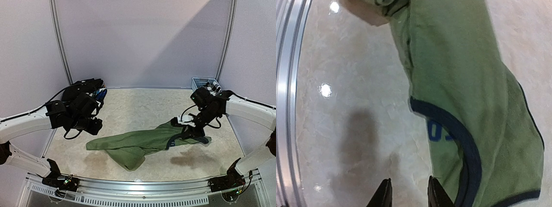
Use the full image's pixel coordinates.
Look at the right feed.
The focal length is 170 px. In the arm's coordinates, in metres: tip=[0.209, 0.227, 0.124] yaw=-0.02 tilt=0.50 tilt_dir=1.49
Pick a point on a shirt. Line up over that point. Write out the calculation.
Shirt: at (436, 131)
Where the gripper would land: (406, 148)
Error right in the image: about 0.038 m
Error up in the image: about 0.023 m
Image right, in the arm's axes = (cos(yaw), sin(yaw)) = (cos(-0.02), sin(-0.02)) = (1.000, -0.020)
Image up, in the arm's axes = (-sin(yaw), cos(yaw)) = (0.020, 1.000)
Move = error right * image right + error up * image up = 0.038 * (1.000, -0.020) + 0.023 * (0.020, 1.000) = (0.038, 0.022) m
Goal = tip + move = (0.209, 0.227) + (0.038, 0.022) = (0.247, 0.249) m
Distance to move = sqrt(0.038^2 + 0.022^2) = 0.044 m
Lined up before the move (within 0.02 m)? 0.044 >= 0.02, so no
